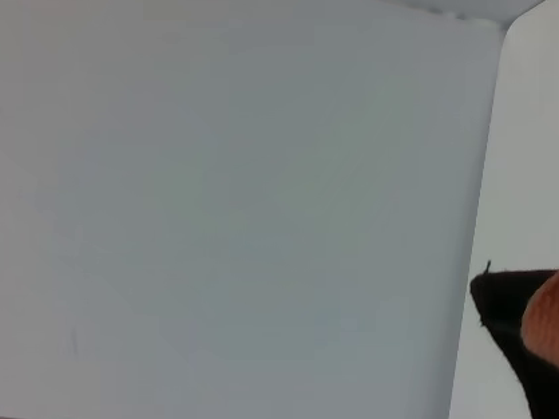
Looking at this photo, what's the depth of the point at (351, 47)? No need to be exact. about 729mm
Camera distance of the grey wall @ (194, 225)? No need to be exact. about 702mm
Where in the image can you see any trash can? no trash can visible
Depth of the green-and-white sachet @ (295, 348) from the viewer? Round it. not in this picture
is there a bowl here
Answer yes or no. no
